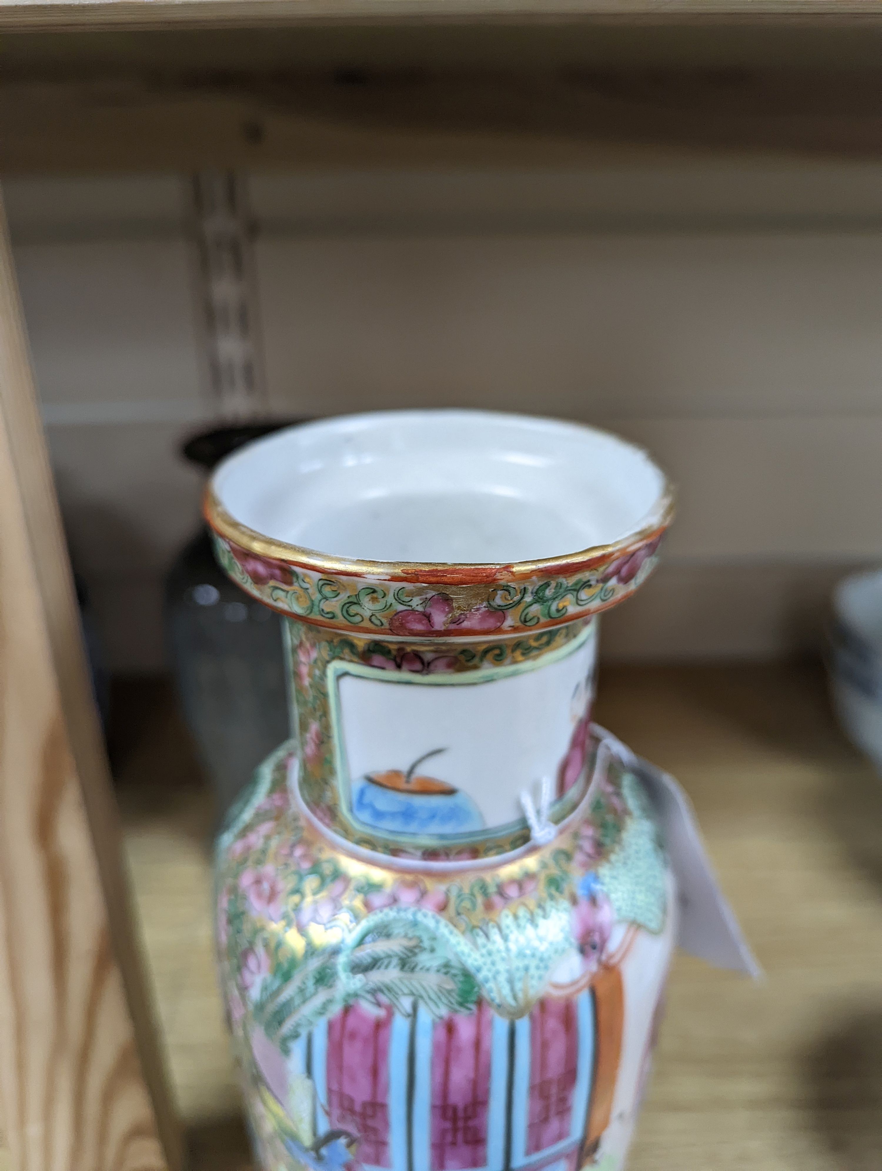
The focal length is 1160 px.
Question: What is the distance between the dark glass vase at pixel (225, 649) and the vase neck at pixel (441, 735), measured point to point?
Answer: 13.7cm

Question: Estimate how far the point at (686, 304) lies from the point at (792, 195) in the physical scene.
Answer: 5.0cm

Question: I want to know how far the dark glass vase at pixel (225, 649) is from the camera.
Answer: 34.1cm

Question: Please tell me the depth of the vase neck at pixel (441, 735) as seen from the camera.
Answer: 21.9cm

